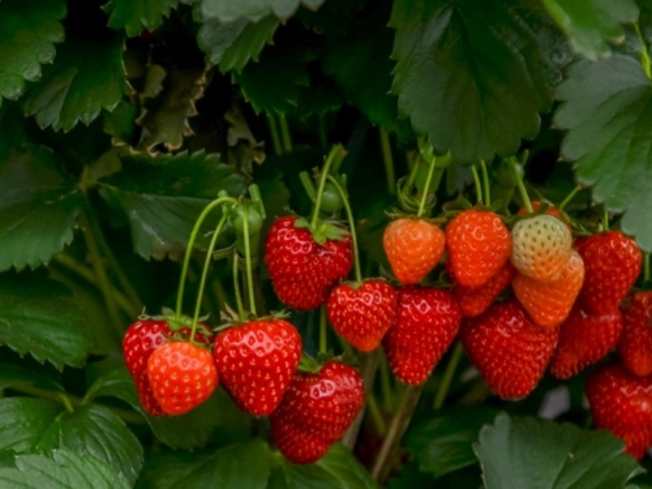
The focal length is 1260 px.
Input: Give me the width of the pale white-tipped strawberry seen at column 540, row 247, please. Measure in mm. A rough figure will do. Number only.
Output: 24
Input: length the ripe red strawberry seen at column 317, row 411 please
Measure in mm. A rough figure will do. Number only.
Output: 42
Input: Let me know whether the green leaf seen at column 168, row 197 exceeds 30 mm in width. Reply YES or NO.
Output: YES
Input: dist the green leaf seen at column 168, row 197 to the pale white-tipped strawberry seen at column 540, row 247? Measure in mm. A rough figure will do. Number only.
Output: 157
Input: How much distance separates the camera from the ripe red strawberry seen at column 317, row 411? Measure in mm. A rough figure will do. Number only.
Output: 479
